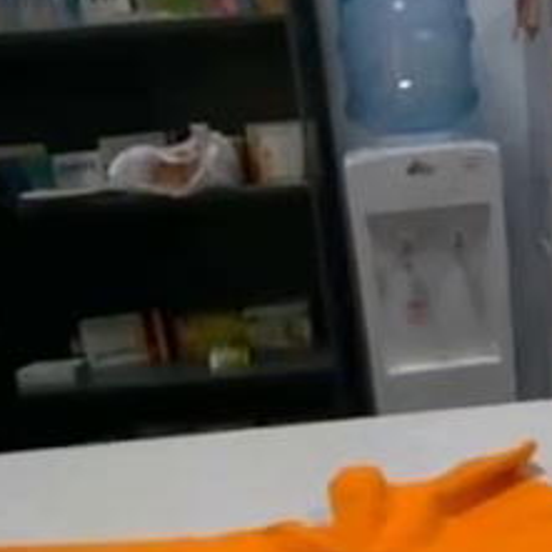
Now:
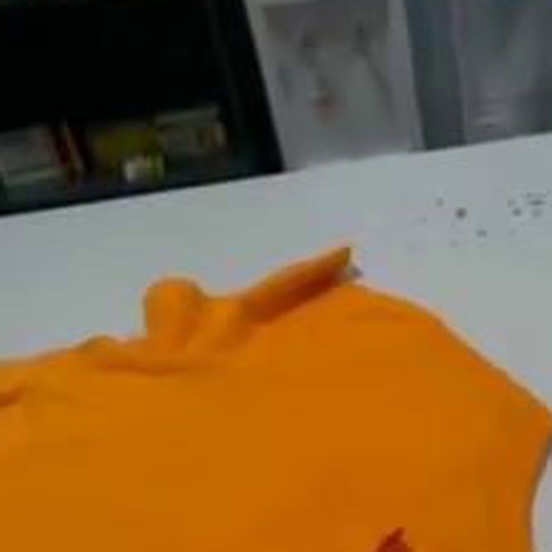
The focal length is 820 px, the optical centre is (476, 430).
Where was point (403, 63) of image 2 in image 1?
[499, 272]
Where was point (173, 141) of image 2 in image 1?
[260, 333]
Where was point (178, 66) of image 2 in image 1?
[274, 264]
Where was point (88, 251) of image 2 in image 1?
[201, 499]
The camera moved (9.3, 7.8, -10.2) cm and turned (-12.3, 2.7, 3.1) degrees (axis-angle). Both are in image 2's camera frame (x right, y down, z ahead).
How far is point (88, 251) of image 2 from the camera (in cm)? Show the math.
Match in image 1: (201, 499)
Lens distortion: small
With the camera's turn undone = (201, 499) rotated by (12.3, -2.7, -3.1) degrees = (156, 338)
Disparity in y = 338 - 251 = 87 px
Pixels from centre = 338 - 430 = -92 px
Depth = (focal length * move down - pixels from centre * move ahead) / disparity = (820 * 7.8 - (-92) * (-10.2)) / 87 = (6396 - 938.4) / 87 = 5457.6 / 87 = 62.7 cm
